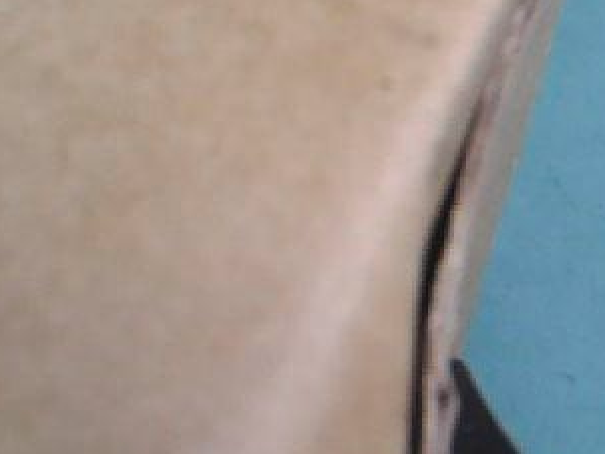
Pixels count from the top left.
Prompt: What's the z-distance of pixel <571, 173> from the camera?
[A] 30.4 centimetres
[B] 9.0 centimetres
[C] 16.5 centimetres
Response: [A] 30.4 centimetres

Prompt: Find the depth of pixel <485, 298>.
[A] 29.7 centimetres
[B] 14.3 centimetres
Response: [A] 29.7 centimetres

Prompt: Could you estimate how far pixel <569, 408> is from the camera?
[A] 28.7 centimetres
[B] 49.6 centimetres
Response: [A] 28.7 centimetres

